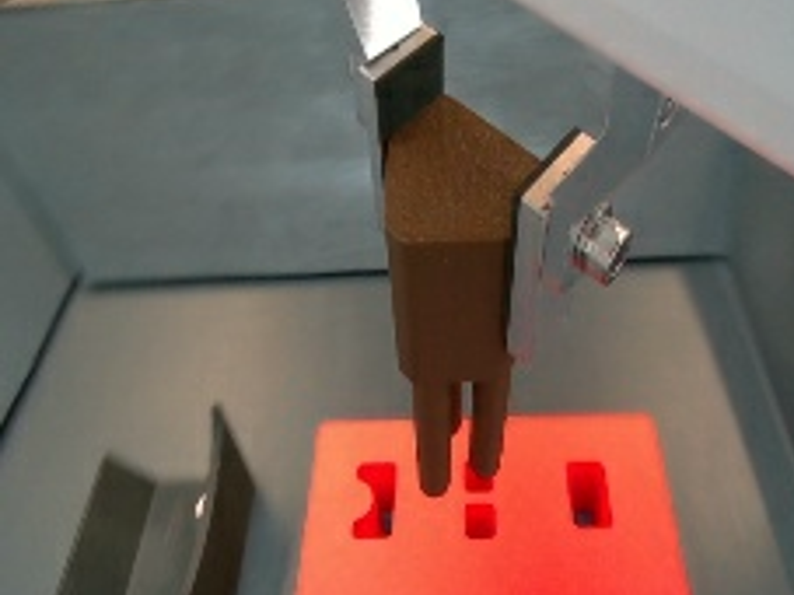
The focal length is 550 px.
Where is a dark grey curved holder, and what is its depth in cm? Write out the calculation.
Location: (148, 589)
Endpoints: (78, 536), (240, 564)
Apparent size = √((240 − 78)² + (564 − 536)²) = 164 px
Real size ≈ 11.0 cm
Depth = focal length × real size ÷ apparent size = 550 × 11.0 ÷ 164 = 36.9 cm
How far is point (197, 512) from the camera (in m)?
0.405
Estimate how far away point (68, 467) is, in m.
0.441
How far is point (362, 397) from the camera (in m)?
0.456
